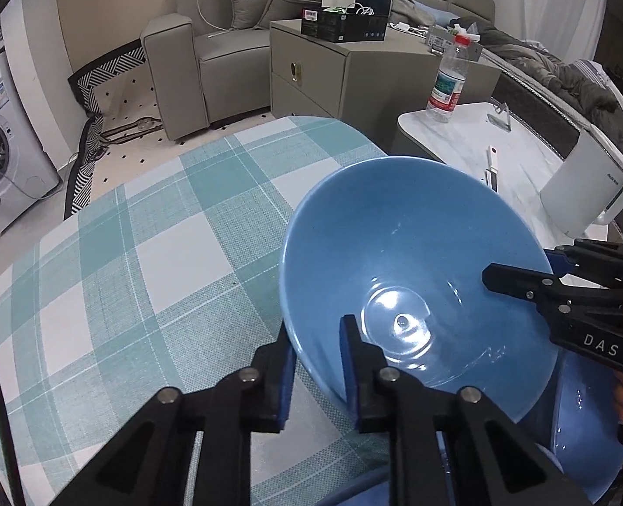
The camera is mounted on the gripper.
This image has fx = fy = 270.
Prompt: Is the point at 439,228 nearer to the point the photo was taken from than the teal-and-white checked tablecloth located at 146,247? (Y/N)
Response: Y

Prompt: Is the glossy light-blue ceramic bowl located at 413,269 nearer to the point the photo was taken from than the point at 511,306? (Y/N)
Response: N

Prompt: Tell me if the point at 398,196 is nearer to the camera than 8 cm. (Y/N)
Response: N

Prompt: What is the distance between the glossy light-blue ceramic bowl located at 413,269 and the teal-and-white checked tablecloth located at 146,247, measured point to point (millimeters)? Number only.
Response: 232

